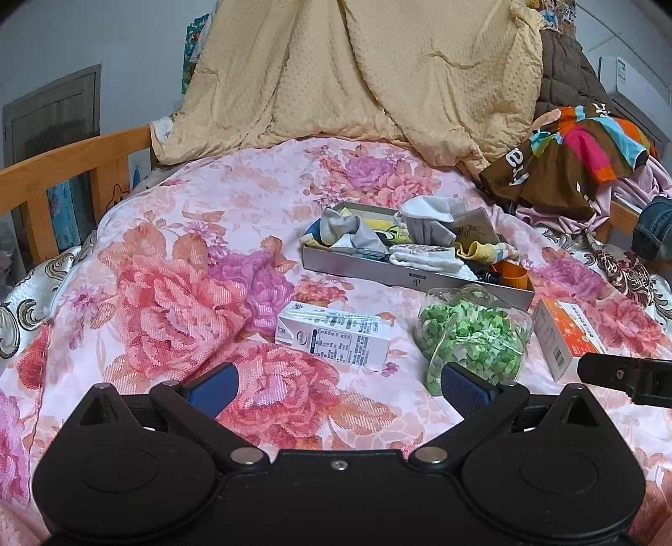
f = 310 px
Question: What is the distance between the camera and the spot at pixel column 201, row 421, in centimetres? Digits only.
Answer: 6.9

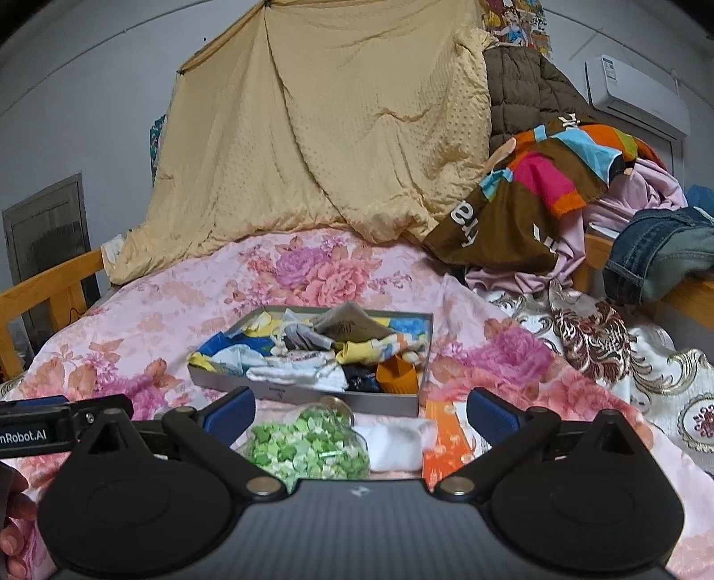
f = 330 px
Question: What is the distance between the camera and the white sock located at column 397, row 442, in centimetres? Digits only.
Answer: 32.0

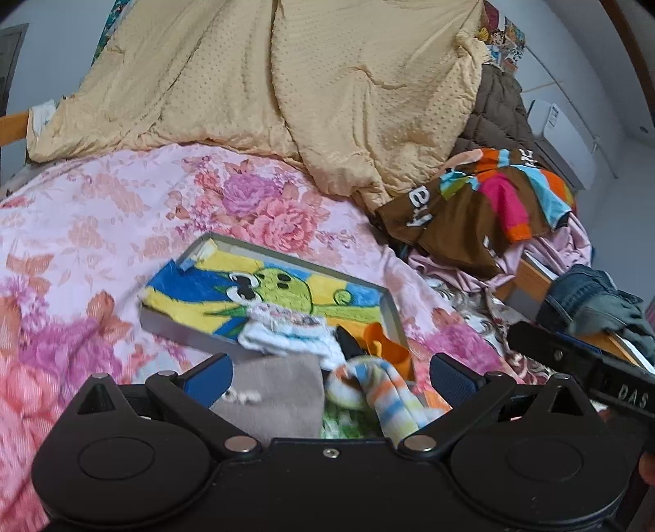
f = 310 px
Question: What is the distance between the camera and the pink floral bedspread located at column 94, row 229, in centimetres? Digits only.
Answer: 32.0

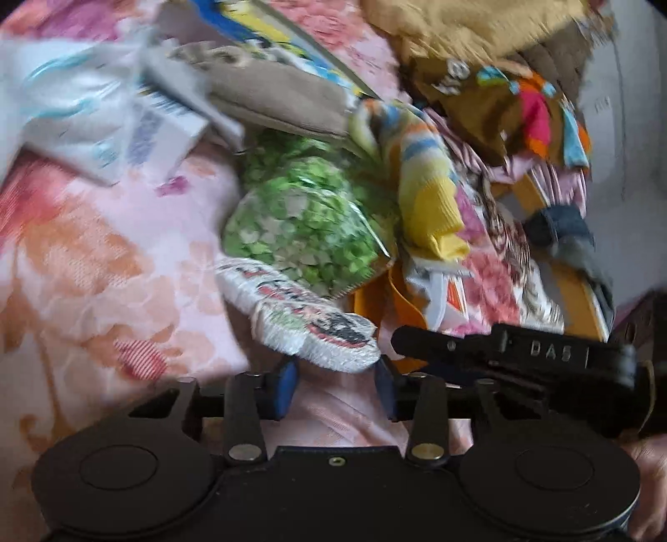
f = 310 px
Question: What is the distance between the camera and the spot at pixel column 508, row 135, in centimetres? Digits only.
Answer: 54.4

